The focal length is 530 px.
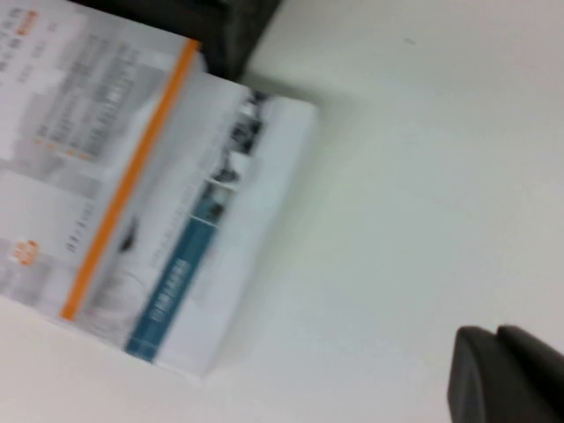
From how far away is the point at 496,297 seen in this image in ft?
1.230

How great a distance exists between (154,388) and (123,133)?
169 mm

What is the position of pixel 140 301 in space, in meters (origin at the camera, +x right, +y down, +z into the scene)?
(-0.088, 0.050, 0.337)

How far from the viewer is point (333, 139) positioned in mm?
395

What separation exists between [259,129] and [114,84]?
0.335 feet

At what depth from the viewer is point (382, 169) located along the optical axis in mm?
392

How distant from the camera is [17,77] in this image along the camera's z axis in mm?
350

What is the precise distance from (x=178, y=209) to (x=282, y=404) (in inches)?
5.73

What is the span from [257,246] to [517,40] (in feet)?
0.864

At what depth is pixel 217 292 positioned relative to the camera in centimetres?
33.9

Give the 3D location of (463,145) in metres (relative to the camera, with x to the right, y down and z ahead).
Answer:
(0.135, -0.057, 0.398)

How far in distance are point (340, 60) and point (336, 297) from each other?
0.180 meters

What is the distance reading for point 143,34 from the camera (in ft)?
1.186

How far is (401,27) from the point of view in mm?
416

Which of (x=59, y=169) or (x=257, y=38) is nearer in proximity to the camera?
(x=59, y=169)

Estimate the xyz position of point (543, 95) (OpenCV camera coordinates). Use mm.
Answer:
(199, -97, 408)

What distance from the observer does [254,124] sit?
35.8 cm

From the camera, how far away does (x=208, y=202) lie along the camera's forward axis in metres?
0.350

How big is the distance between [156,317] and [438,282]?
0.634 ft
